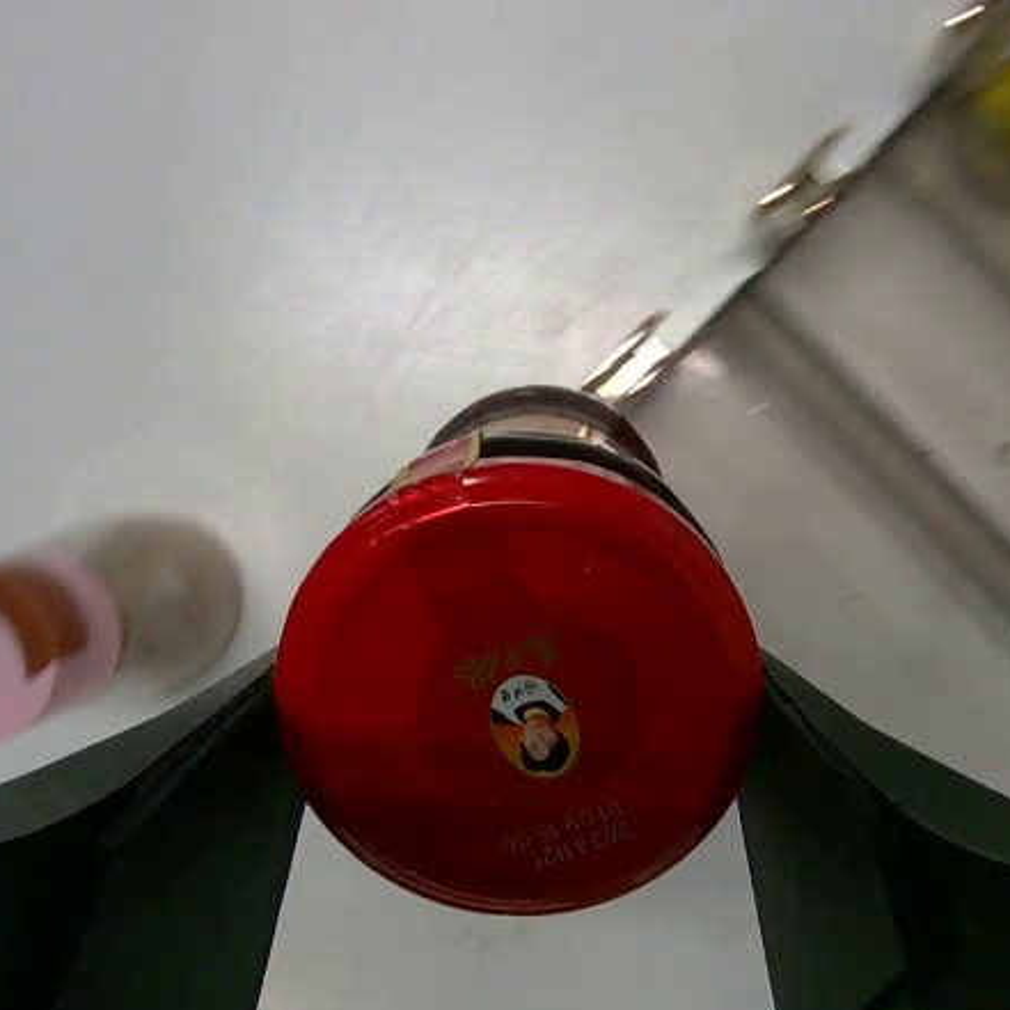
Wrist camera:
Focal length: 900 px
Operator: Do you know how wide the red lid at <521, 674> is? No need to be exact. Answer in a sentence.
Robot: It's about 6 centimetres across.
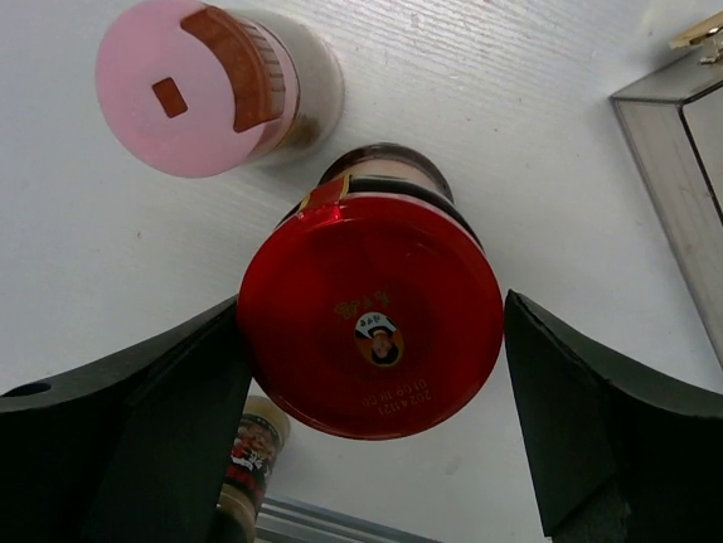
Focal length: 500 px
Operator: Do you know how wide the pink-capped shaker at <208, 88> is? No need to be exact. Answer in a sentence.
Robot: It's about 4 centimetres across.
